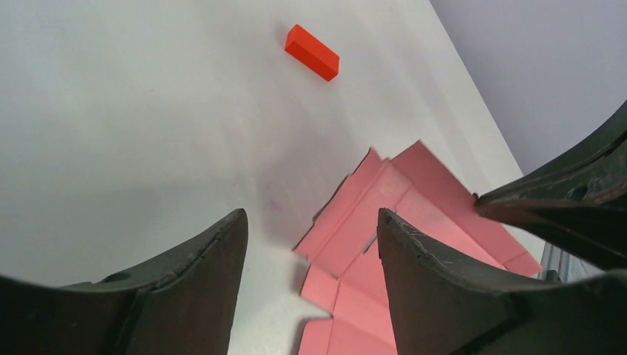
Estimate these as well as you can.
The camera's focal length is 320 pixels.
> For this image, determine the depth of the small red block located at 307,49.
267 mm.
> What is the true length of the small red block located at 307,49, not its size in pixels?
53 mm.
